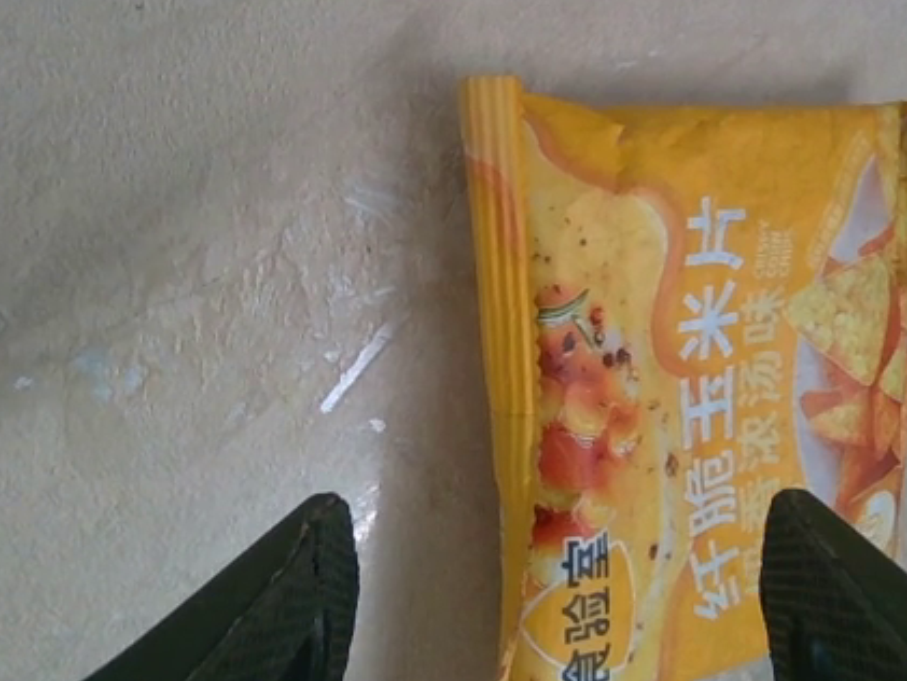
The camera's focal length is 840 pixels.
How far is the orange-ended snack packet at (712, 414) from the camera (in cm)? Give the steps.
Actual span ≈ 12.1 cm
Edge pixels: (705, 107), (718, 670)
Span in pixels = √((718 − 705)² + (670 − 107)²) = 563 px
Depth = focal length × actual span / span in pixels = 840 × 12.1 / 563 = 18.1 cm
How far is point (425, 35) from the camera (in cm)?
15.6
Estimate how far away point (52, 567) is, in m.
0.13
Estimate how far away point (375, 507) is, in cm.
15.7
